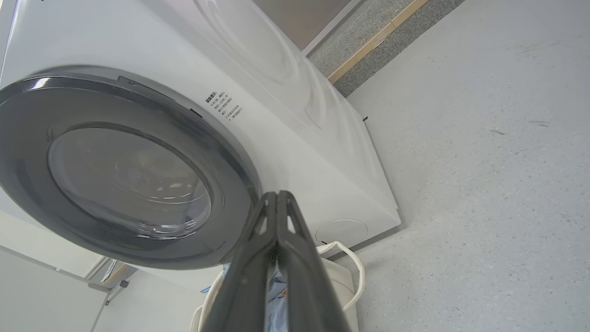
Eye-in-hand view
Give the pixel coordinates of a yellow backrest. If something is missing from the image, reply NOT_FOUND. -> NOT_FOUND
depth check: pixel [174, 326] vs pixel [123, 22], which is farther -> pixel [174, 326]
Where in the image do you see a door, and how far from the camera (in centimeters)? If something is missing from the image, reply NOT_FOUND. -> [118, 166], 49.2 centimeters
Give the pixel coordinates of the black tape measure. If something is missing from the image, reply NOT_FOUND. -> NOT_FOUND
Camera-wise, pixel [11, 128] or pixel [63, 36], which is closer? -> pixel [63, 36]
